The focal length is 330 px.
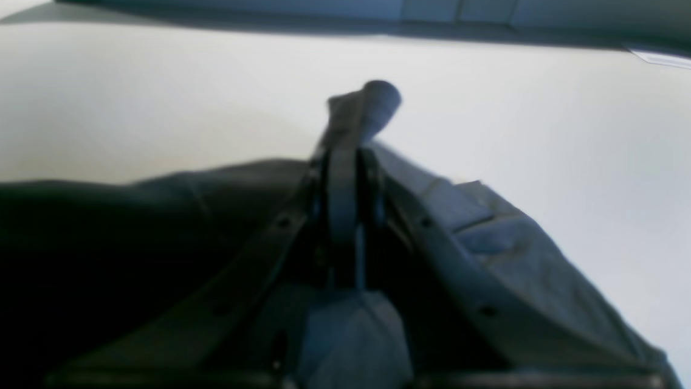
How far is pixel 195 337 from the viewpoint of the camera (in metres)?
0.05

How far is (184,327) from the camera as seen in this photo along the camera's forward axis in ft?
0.18

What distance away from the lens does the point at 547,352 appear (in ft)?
0.16

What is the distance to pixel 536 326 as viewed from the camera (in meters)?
0.05

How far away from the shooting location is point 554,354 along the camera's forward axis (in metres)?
0.05

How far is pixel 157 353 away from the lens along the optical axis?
0.162ft

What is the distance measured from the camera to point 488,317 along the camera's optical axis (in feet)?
0.18

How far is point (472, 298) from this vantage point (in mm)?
60

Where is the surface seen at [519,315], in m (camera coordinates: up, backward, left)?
(-0.021, -0.056, -0.030)

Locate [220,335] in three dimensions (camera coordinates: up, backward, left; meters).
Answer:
(-0.023, -0.053, 0.020)

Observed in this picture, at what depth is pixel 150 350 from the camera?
5.0cm
